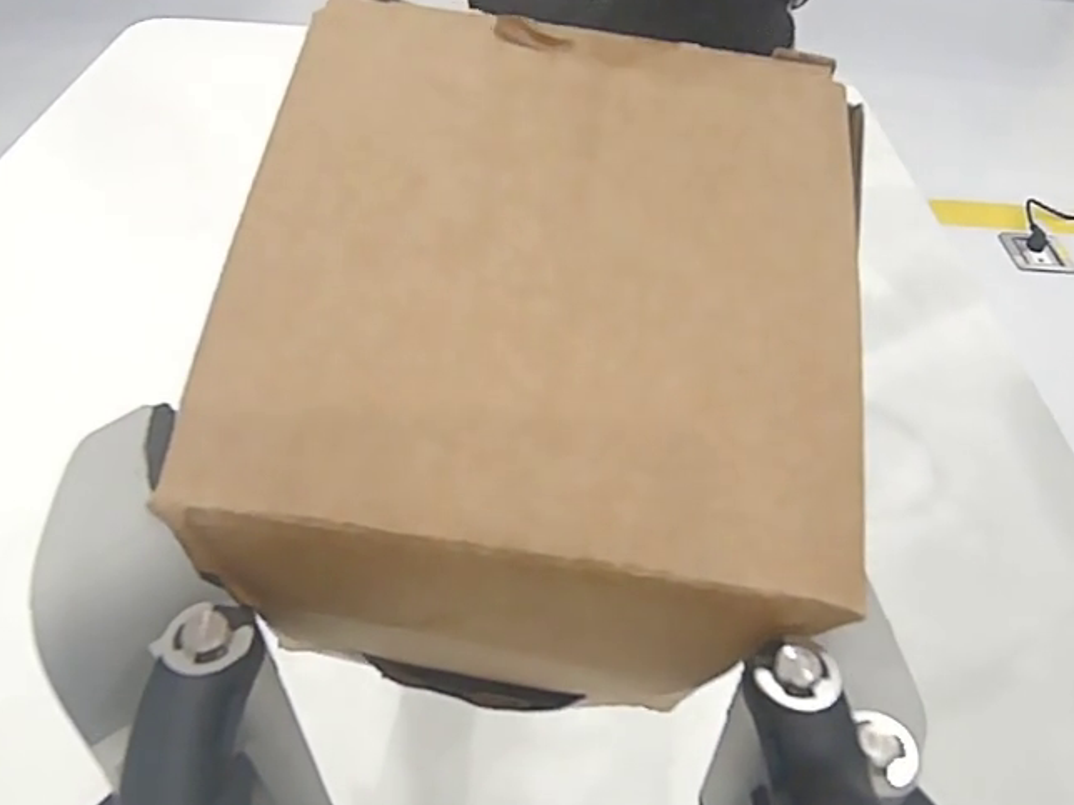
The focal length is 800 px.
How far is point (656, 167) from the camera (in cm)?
11.0
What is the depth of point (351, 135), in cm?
11.1
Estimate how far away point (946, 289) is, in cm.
45.5
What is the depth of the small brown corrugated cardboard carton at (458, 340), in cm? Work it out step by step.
True size ≈ 7.8 cm
Edge pixels: (215, 301), (862, 405)
Size in the image = sqrt((862 - 215)^2 + (405 - 301)^2) = 655 px
Depth = focal length * true size / size in the image = 800 * 7.8 / 655 = 9.5 cm
